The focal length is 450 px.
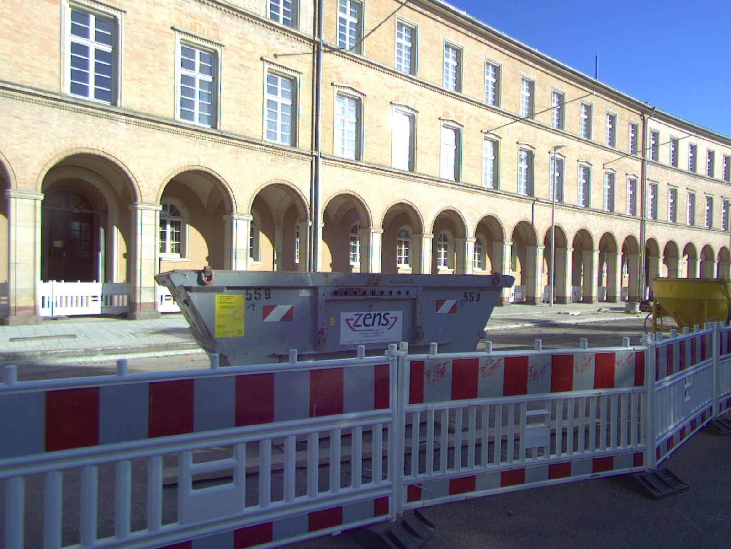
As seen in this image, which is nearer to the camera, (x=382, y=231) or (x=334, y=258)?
(x=334, y=258)

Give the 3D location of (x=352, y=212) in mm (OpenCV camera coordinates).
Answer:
(-673, -2936, 22476)

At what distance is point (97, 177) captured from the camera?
15315 mm

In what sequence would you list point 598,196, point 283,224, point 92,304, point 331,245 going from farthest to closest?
1. point 598,196
2. point 331,245
3. point 283,224
4. point 92,304

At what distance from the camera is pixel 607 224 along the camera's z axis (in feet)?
104

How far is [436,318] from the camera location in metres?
4.81

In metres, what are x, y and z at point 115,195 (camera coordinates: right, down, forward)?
(-8.93, -2.70, 15.67)

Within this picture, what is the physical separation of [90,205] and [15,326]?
7.71 meters

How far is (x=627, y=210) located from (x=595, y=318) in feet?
52.8

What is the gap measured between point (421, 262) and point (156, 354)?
13.8 metres

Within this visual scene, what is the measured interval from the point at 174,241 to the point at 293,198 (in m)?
4.97

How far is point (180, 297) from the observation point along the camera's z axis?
12.6 feet

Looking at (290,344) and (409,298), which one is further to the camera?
(409,298)

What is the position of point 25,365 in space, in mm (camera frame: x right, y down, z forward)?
(-6104, 1565, 7795)

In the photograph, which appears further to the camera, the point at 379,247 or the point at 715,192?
the point at 715,192

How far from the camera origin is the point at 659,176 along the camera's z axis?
35.8m

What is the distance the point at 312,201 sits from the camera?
17.3 metres

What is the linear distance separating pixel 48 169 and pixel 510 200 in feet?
70.2

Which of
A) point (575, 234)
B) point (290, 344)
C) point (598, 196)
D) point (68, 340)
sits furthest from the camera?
point (575, 234)

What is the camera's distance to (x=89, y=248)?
675 inches

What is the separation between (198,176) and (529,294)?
19.4 meters

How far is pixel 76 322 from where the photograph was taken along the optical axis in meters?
11.8

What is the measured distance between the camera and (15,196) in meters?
11.3
